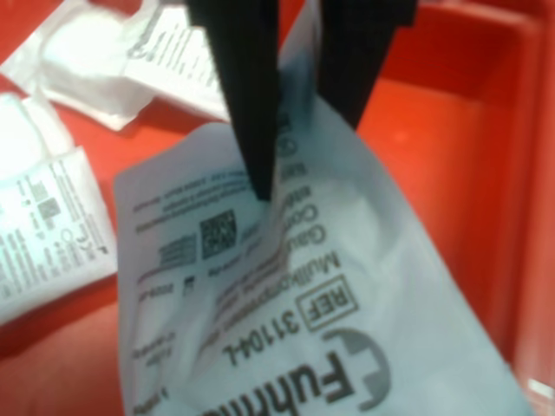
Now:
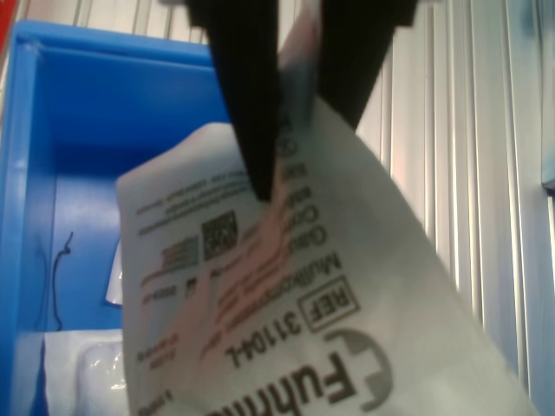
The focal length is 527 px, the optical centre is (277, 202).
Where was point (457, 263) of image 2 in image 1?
out of view
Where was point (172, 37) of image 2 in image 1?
out of view
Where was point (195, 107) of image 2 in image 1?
out of view
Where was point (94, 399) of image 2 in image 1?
out of view
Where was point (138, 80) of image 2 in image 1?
out of view
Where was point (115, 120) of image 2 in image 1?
out of view
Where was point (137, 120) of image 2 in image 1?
out of view
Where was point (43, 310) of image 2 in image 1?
out of view
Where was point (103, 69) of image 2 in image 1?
out of view
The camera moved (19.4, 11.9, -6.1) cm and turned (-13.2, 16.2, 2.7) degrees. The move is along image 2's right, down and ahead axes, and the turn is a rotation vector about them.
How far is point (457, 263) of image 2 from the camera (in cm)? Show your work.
Same point in image 1: out of view, so can't triangulate
Depth by eye: about 42.3 cm
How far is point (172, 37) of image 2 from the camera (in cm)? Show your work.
Same point in image 1: out of view, so can't triangulate
Depth by eye: about 39.4 cm
